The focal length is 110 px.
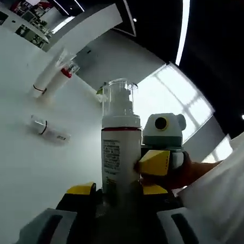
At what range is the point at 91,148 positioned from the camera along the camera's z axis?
395 millimetres

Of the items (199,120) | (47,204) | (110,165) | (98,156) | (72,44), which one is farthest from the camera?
(199,120)

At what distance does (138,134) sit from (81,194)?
66 mm

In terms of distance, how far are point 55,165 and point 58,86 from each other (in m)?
0.240

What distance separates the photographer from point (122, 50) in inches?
111.49

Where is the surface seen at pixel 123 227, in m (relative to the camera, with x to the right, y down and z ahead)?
(0.002, 0.082, 0.062)

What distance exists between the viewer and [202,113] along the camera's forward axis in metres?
2.355

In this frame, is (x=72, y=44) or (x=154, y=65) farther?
(x=154, y=65)

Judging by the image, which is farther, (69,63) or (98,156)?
(98,156)

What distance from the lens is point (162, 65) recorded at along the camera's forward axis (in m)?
2.632

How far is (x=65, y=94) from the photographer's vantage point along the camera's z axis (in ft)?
1.747

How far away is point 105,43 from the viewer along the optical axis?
2.931 meters

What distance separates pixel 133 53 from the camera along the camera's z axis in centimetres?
277.5

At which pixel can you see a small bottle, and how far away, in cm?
(49,129), 22.8 cm

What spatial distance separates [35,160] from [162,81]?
2937 mm

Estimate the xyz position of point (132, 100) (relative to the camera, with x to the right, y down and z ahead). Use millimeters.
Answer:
(9, -18, 94)

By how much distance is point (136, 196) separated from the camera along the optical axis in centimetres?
8.1

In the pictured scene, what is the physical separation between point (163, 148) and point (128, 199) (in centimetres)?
12.8
